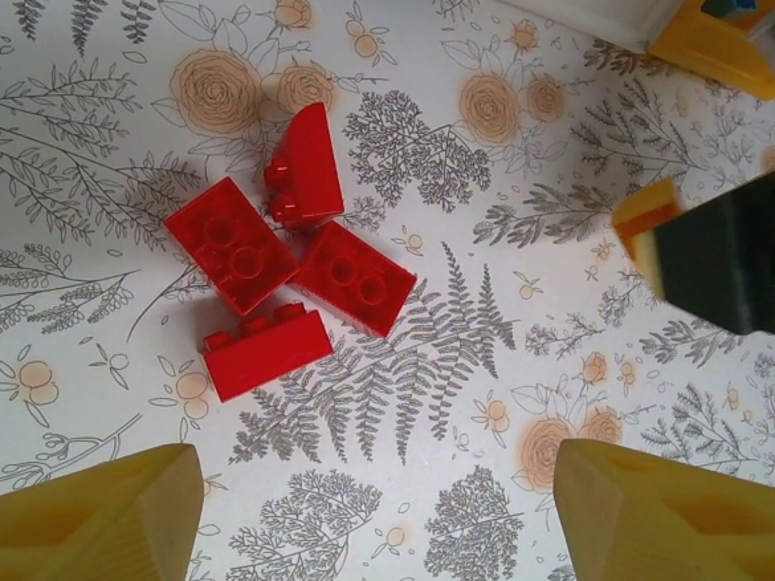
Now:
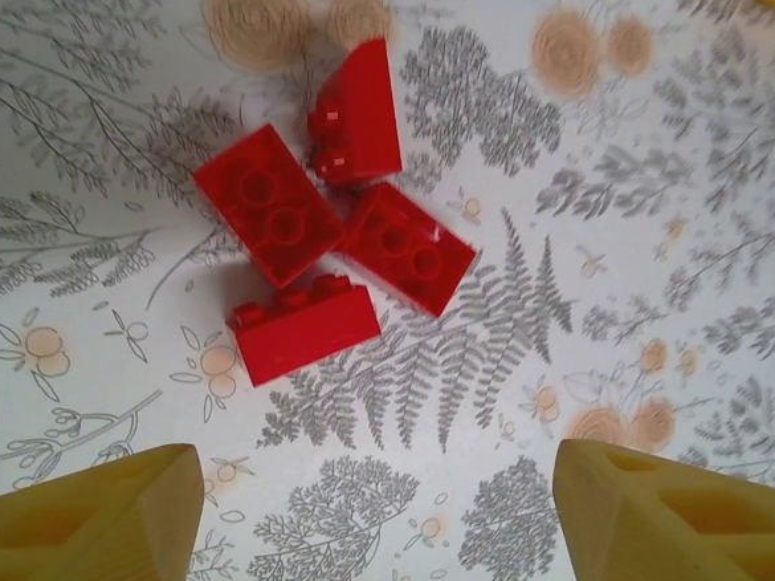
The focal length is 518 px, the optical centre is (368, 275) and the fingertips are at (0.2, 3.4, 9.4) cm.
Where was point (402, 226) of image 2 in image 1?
[348, 258]
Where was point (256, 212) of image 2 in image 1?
[220, 253]
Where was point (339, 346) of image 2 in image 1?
[297, 364]
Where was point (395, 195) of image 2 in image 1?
[341, 232]
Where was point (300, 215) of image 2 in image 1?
[258, 253]
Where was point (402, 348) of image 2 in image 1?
[358, 368]
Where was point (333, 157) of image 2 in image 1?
[285, 203]
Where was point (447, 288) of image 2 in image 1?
[392, 311]
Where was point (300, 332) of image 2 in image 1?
[260, 352]
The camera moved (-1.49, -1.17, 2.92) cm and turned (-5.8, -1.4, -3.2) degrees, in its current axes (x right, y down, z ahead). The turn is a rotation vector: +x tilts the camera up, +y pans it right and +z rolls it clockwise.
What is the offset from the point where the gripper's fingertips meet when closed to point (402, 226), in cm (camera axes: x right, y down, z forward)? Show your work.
Same point in image 1: (348, 258)
Lens distortion: small
Corrected for the turn = (348, 258) rotated by (5.8, 1.4, 3.2) degrees = (363, 204)
Shift in x = 363 − 402 = -39 px
Pixels from centre = 363 − 368 = -5 px
Depth = (focal length × move right − pixels from centre × move ahead) / shift = (518 × (-1.49) − (-5) × 2.92) / (-39) = (-771.82 − (-14.6)) / (-39) = -757.22 / (-39) = 19.4 cm
Right of the camera = (x − centre x) × depth / focal length = (402 − 368) × 19.4 / 518 = 1.3 cm
Down from the camera = (y − centre y) × depth / focal length = (226 − 275) × 19.4 / 518 = -1.8 cm
From the fingertips = (right, down, depth) − fingertips = (1.3, -1.8, 19.4) − (0.2, 3.4, 9.4) = (1.1, -5.2, 10.0) cm
Between the fingers? no
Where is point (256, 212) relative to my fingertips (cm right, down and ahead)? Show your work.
Same point in image 1: (220, 253)
Lens distortion: small
Corrected for the turn = (220, 253) rotated by (5.8, 1.4, 3.2) degrees = (235, 192)
Shift in x = 235 − 256 = -21 px
Pixels from centre = 235 − 368 = -133 px
Depth = (focal length × move right − pixels from centre × move ahead) / shift = (518 × (-1.49) − (-133) × 2.92) / (-21) = (-771.82 − (-388.36)) / (-21) = -383.46 / (-21) = 18.3 cm
Right of the camera = (x − centre x) × depth / focal length = (256 − 368) × 18.3 / 518 = -4.0 cm
Down from the camera = (y − centre y) × depth / focal length = (212 − 275) × 18.3 / 518 = -2.2 cm
From the fingertips = (right, down, depth) − fingertips = (-4.0, -2.2, 18.3) − (0.2, 3.4, 9.4) = (-4.2, -5.6, 8.9) cm
Between the fingers? no
